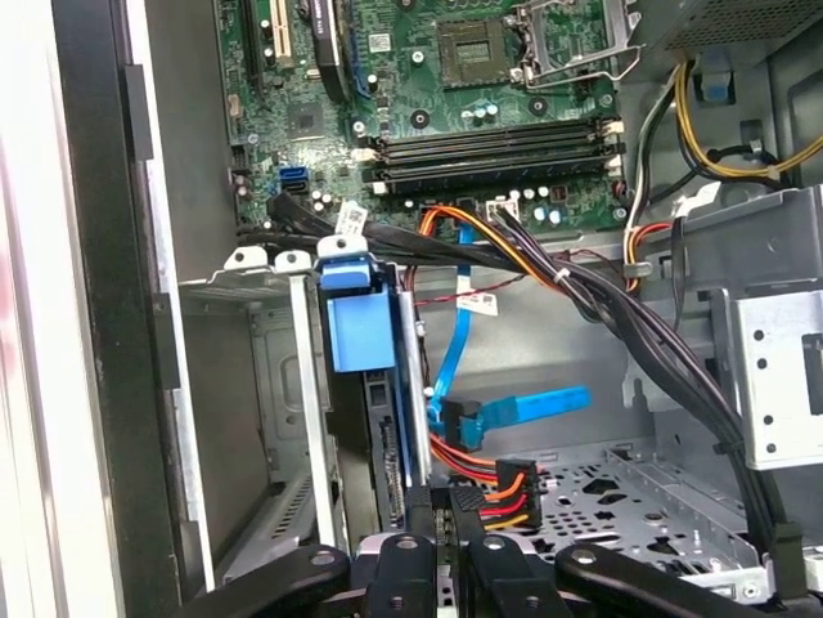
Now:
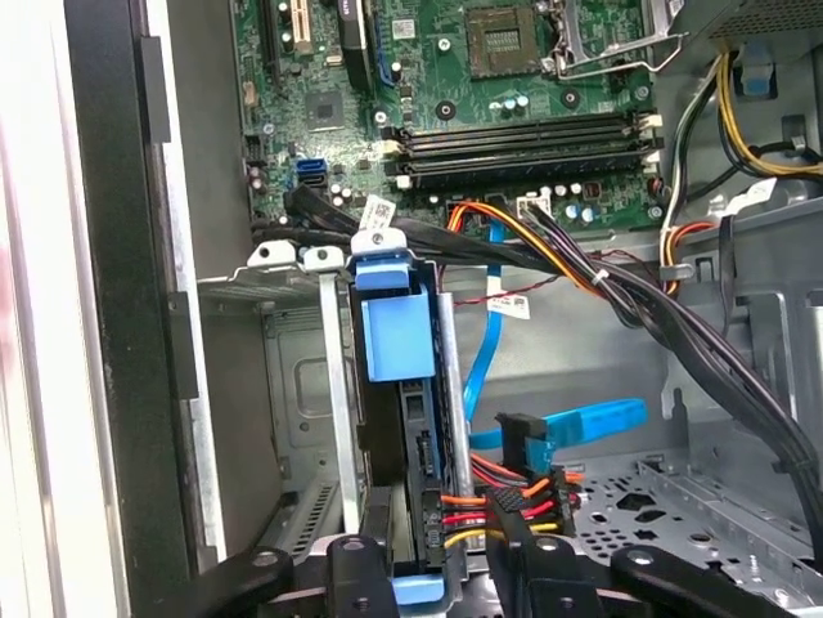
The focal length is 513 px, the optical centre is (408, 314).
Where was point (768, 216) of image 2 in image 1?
[713, 217]
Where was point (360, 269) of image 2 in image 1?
[326, 271]
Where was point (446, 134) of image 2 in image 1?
[421, 142]
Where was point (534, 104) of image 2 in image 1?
[504, 113]
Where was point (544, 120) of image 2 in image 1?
[513, 127]
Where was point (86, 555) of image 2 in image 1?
[85, 544]
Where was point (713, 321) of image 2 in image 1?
[666, 315]
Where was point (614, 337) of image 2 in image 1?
[584, 333]
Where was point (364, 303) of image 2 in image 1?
[330, 301]
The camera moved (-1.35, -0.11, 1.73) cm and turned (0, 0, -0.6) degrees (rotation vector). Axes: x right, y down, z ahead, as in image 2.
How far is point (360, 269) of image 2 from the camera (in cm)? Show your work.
Same point in image 1: (326, 271)
Lens distortion: small
Corrected for the turn = (326, 271) rotated by (0, 0, 0.6) degrees = (326, 270)
Parallax in x = 326 − 360 = -34 px
Pixels from centre = 326 − 408 = -82 px
Depth = (focal length × move right − pixels from centre × move ahead) ÷ parallax = (513 × (-1.35) − (-82) × 1.73) ÷ (-34) = (-692.55 − (-141.86)) ÷ (-34) = -550.69 ÷ (-34) = 16.2 cm
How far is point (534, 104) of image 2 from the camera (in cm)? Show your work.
Same point in image 1: (504, 113)
Lens distortion: small
Corrected for the turn = (504, 113) rotated by (0, 0, 0.6) degrees = (506, 114)
Parallax in x = 506 − 534 = -28 px
Pixels from centre = 506 − 408 = 98 px
Depth = (focal length × move right − pixels from centre × move ahead) ÷ parallax = (513 × (-1.35) − 98 × 1.73) ÷ (-28) = (-692.55 − 169.54) ÷ (-28) = -862.09 ÷ (-28) = 30.8 cm
